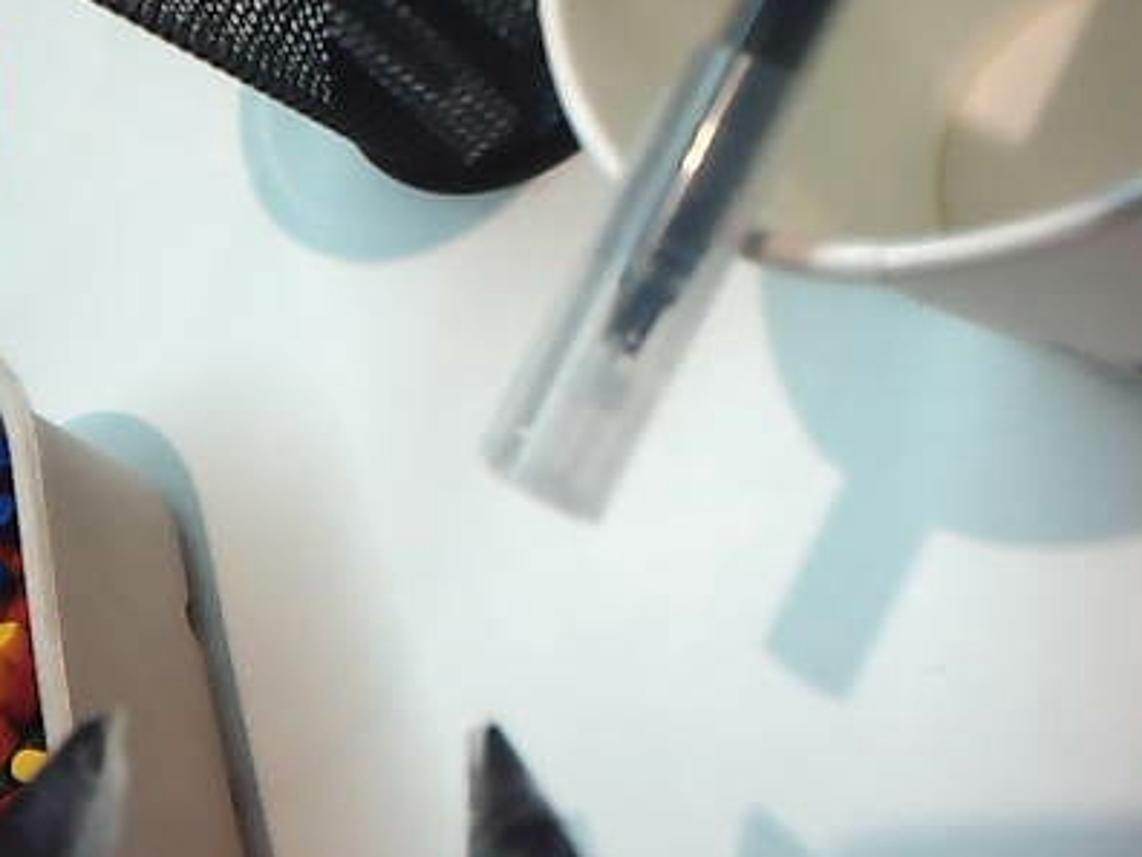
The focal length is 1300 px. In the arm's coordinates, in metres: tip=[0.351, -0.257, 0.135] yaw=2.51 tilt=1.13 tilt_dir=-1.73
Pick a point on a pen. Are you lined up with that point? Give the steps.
Pen: pixel (581, 399)
Spot straight below the gripper: (899, 819)
Error right in the image: about 0.021 m (measured parallel to the ground, though from here the point appears left of the landing spot)
Error up in the image: about 0.025 m
Image right, in the arm's axes = (cos(yaw), sin(yaw)) = (cos(2.51), sin(2.51)) = (-0.807, 0.590)
Image up, in the arm's axes = (-sin(yaw), cos(yaw)) = (-0.590, -0.807)
Move = error right * image right + error up * image up = 0.021 * (-0.807, 0.590) + 0.025 * (-0.590, -0.807) = (-0.032, -0.008) m
Goal = tip + move = (0.351, -0.257) + (-0.032, -0.008) = (0.319, -0.265) m
Distance to move = sqrt((-0.032)^2 + (-0.008)^2) = 0.033 m
Lined up (within 0.02 m)? 0.033 >= 0.02, so no
